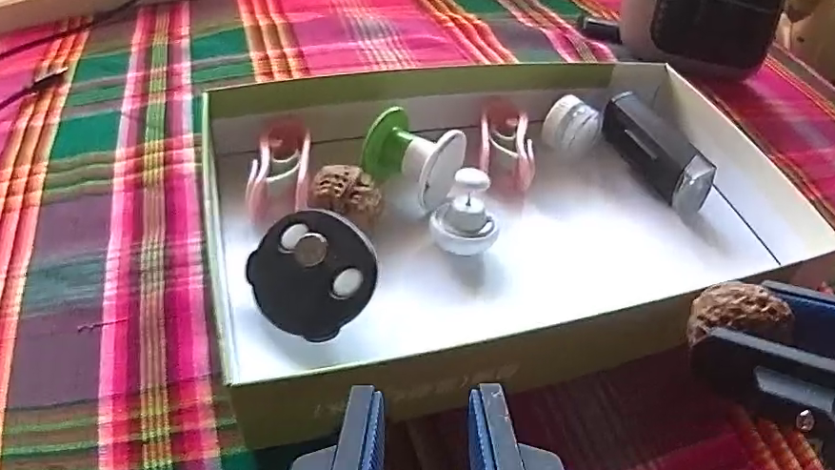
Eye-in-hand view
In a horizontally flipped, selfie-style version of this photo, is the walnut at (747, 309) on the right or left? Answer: left
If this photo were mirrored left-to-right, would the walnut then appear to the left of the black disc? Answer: yes
